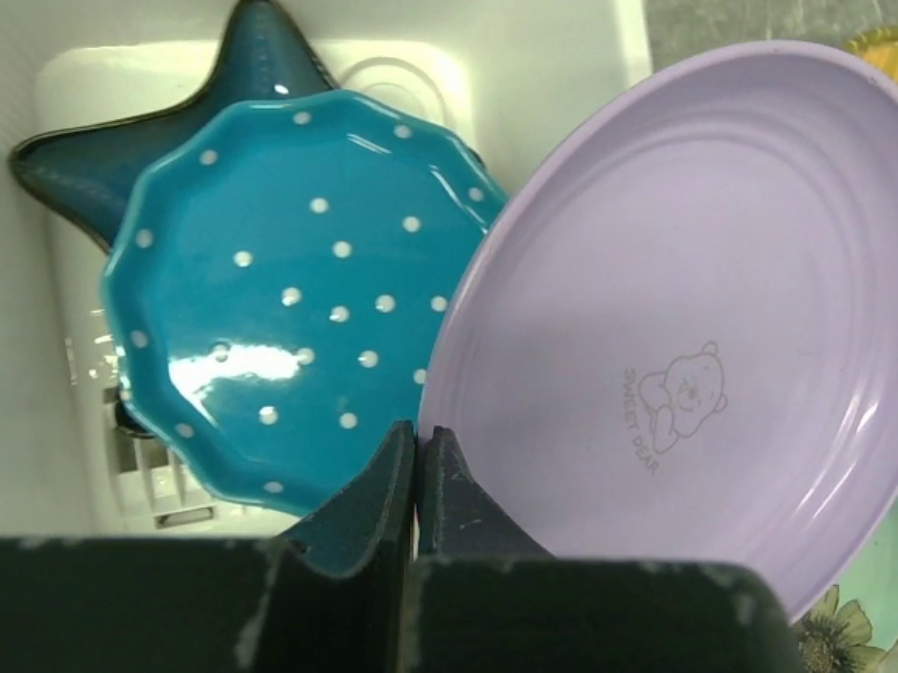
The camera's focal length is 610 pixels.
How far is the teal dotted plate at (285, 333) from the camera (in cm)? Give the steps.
Physical span ≈ 18.8 cm
Edges: (201, 481), (359, 96)
Apparent span = √((359 - 201)² + (481 - 96)²) = 416 px
Distance = focal length × physical span / apparent span = 610 × 18.8 / 416 = 27.6 cm
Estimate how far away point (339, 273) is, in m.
0.290
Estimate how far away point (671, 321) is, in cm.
18.4
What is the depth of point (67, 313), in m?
0.307
